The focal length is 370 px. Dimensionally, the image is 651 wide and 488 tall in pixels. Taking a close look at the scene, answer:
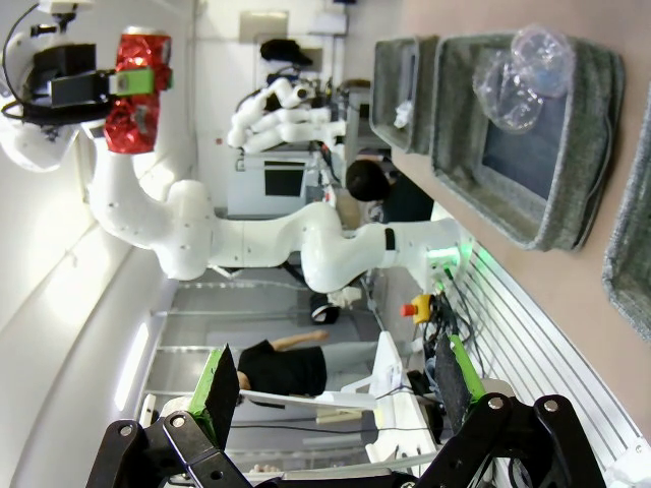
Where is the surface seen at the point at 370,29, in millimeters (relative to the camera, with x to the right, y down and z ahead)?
(541, -2441, 3585)

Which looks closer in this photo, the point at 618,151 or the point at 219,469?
the point at 219,469

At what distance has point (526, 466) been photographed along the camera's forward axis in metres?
0.084

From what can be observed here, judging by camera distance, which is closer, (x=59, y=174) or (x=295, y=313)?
(x=59, y=174)

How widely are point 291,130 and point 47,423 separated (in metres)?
2.348

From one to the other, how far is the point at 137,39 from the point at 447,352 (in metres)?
0.345

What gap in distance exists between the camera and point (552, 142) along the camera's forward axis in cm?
36.6

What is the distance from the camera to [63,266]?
2003 millimetres

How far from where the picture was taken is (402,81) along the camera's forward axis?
823 mm

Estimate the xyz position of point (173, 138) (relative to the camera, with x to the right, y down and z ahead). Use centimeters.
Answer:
(-181.3, -138.4, 419.1)

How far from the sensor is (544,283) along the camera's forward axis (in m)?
0.403

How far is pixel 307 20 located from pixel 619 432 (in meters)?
5.552

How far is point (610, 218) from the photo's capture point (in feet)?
0.953

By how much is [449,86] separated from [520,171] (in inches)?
6.68

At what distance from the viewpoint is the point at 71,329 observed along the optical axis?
6.777 feet

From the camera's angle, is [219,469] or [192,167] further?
[192,167]

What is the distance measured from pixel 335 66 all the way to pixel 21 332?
5.010 metres

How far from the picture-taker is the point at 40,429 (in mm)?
1549

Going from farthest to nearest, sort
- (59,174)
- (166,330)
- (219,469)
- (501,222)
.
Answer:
(166,330)
(59,174)
(501,222)
(219,469)

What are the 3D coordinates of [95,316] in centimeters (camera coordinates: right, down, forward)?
(-171.6, 49.2, 244.3)

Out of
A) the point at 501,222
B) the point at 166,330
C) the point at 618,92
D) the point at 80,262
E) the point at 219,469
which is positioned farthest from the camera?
the point at 166,330

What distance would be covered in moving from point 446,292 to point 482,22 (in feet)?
2.178

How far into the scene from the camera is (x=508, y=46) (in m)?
0.393
